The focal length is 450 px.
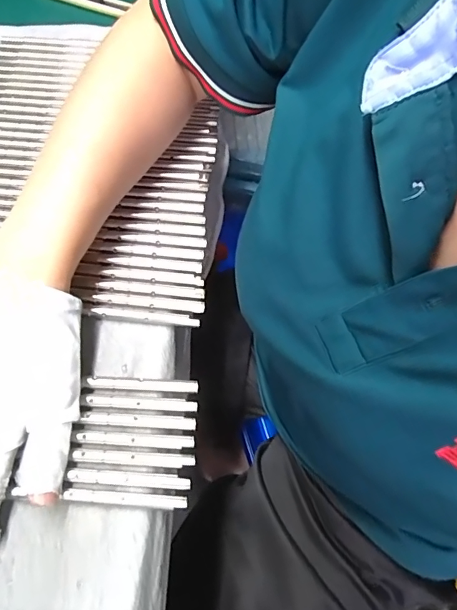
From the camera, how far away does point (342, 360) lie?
222 millimetres

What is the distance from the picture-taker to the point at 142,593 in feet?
0.778

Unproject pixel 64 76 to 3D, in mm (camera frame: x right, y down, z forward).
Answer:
(-147, -205, 379)

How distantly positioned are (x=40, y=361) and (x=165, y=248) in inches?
4.61

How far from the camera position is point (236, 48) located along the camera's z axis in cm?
26.1

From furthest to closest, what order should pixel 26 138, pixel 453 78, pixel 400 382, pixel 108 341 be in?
pixel 26 138, pixel 108 341, pixel 400 382, pixel 453 78

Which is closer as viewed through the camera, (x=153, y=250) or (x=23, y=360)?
(x=23, y=360)

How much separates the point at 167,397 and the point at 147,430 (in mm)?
22

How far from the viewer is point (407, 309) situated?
19.9 centimetres

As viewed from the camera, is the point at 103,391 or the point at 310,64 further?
the point at 103,391

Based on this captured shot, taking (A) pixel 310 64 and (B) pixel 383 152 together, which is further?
(A) pixel 310 64

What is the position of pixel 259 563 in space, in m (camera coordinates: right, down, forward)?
(0.024, 0.222, 0.406)

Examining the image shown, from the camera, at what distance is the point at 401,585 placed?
1.313 feet

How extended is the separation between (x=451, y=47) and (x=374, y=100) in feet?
0.094

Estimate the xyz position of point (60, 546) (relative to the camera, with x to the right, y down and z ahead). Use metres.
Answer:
(-0.091, 0.129, 0.241)

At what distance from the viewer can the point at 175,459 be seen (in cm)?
25.7

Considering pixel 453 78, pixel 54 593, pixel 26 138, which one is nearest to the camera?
pixel 453 78

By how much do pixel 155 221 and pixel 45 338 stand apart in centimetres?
12.3

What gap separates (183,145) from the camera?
0.354 metres

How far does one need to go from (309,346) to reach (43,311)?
146 mm

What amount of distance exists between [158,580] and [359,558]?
0.704ft

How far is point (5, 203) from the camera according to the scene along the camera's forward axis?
0.321 metres

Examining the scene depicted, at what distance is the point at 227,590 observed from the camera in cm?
40.8
